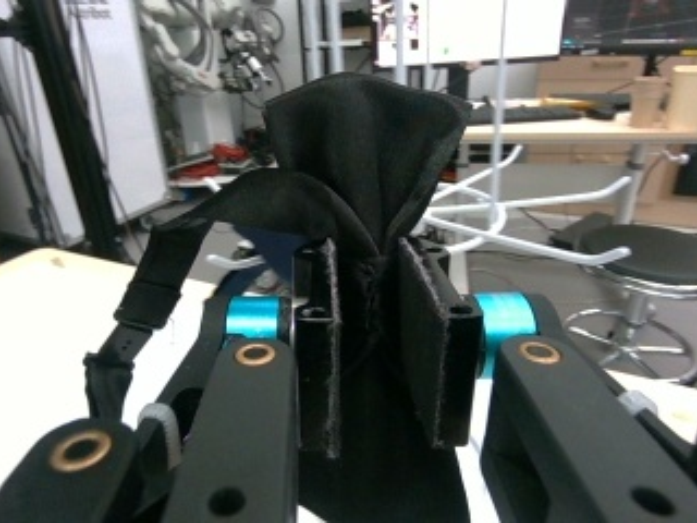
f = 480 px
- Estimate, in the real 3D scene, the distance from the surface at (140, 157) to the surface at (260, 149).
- 0.957 m.
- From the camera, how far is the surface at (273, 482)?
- 0.047 m.
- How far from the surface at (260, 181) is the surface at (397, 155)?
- 0.032 m.
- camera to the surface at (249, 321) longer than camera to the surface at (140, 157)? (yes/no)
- No.
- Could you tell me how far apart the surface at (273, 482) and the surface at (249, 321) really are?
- 0.039 m.
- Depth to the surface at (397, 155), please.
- 0.108 m.
